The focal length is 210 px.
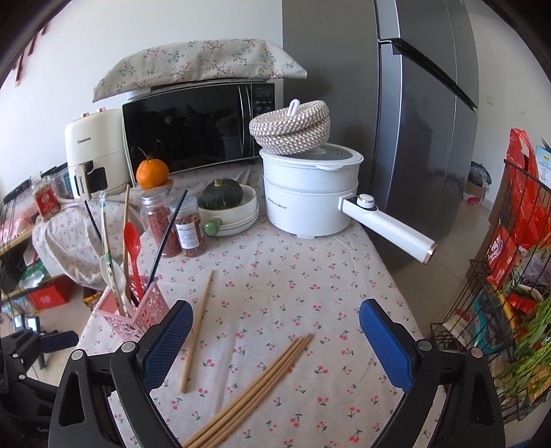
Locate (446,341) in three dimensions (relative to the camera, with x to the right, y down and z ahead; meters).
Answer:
(0.371, 0.216, 0.314)

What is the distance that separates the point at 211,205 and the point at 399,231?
15.25 inches

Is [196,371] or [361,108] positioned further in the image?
[361,108]

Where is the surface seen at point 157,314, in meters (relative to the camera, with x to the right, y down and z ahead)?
(-0.161, 0.096, 0.241)

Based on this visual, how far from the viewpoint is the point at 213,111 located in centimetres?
49.1

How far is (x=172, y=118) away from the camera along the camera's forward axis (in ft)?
1.47

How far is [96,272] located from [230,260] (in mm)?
551

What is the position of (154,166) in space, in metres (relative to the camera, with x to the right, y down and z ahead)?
(-0.281, -0.173, 0.406)

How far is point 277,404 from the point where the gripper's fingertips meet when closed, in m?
0.17

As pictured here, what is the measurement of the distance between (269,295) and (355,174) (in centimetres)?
29.8

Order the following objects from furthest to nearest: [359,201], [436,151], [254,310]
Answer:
1. [436,151]
2. [359,201]
3. [254,310]

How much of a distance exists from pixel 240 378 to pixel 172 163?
55.5cm

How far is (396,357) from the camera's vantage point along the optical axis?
2.61 inches

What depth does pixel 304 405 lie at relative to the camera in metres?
0.20

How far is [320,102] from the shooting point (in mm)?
354

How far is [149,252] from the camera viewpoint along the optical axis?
0.44 m

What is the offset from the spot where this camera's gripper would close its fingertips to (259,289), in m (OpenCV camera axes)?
(-0.032, 0.045, 0.232)

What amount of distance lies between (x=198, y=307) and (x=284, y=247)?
219mm

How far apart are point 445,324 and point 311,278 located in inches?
12.14

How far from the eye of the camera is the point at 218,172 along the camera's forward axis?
63.3cm

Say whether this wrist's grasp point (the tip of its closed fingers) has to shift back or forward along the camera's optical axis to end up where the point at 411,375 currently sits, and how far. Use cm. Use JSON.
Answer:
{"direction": "back", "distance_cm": 7.5}

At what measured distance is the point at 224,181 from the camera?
1.586ft

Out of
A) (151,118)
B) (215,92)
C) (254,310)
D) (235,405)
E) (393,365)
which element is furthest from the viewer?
(215,92)

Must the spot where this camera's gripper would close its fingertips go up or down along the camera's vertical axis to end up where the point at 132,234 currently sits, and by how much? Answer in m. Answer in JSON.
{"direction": "up", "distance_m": 0.046}

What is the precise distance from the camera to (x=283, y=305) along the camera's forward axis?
334 millimetres
